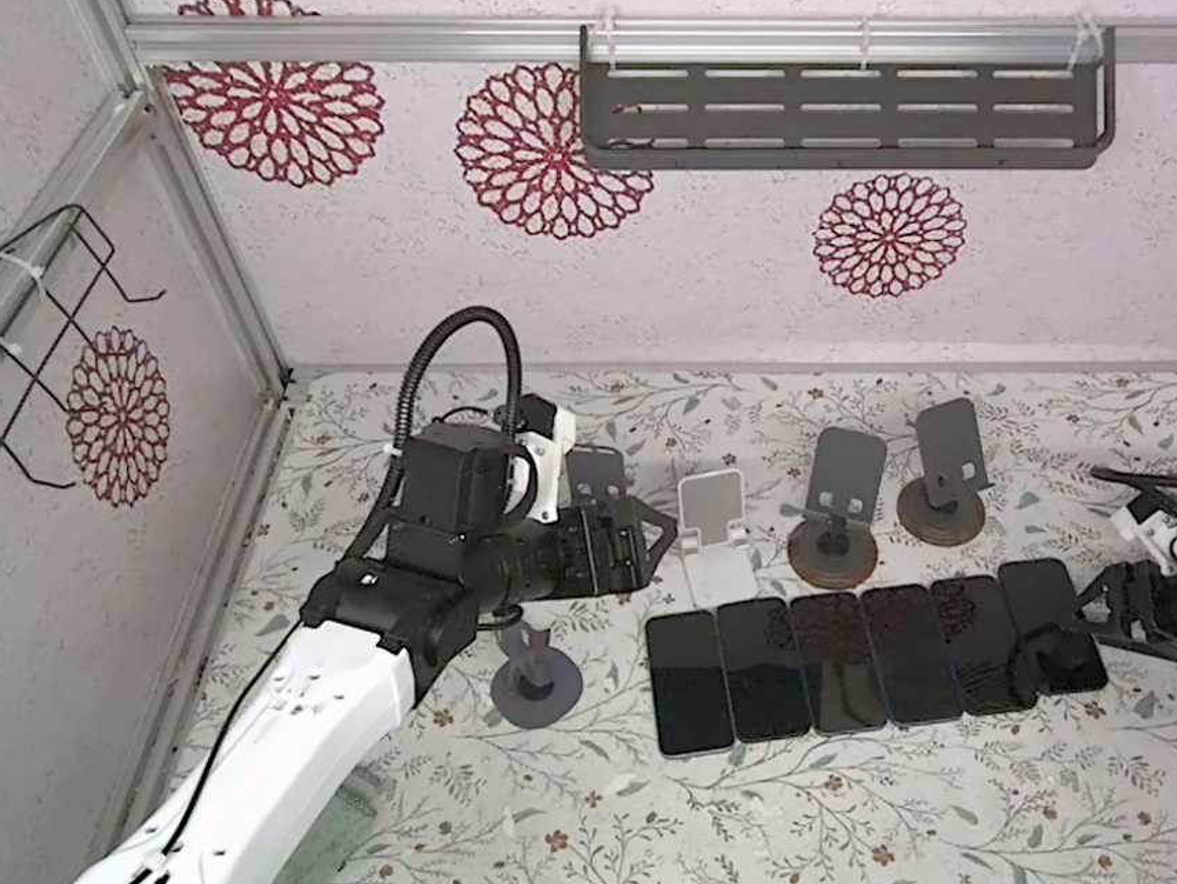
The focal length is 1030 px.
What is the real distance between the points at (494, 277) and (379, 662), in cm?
72.7
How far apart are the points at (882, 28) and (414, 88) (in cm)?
45.2
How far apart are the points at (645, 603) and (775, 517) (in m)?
0.172
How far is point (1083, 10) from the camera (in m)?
0.941
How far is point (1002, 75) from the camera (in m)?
0.987
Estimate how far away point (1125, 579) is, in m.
0.915
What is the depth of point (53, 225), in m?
0.830
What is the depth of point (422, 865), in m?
0.868
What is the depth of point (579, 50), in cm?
91.2
